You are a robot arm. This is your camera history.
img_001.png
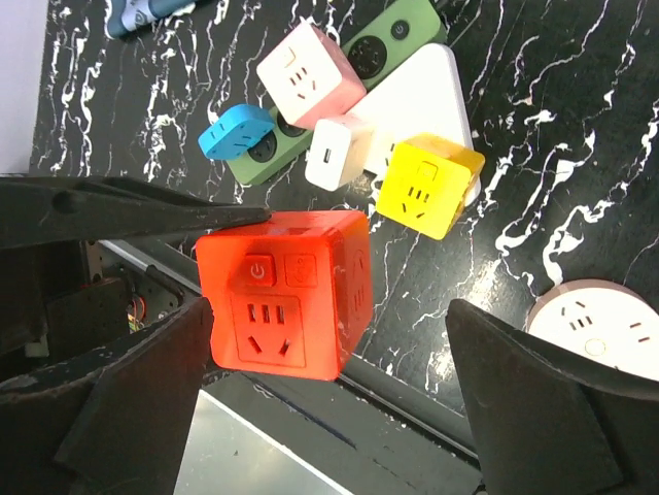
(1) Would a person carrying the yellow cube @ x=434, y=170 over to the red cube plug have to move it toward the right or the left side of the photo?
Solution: Left
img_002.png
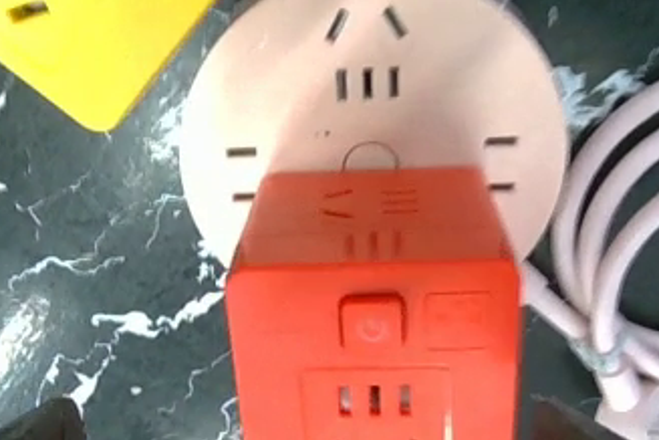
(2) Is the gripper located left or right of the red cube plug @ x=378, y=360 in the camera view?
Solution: Left
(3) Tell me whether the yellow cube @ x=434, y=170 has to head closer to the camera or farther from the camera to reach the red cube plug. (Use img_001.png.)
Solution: Closer
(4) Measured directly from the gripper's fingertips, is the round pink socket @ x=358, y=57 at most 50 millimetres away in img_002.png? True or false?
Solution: False
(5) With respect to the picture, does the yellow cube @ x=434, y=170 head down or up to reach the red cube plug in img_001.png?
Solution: Down
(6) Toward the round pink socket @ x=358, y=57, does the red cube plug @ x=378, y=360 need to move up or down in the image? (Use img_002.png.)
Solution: Up
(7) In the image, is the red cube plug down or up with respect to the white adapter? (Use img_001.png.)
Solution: Down
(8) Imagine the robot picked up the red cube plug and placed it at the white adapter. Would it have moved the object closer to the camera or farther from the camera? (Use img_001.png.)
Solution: Farther
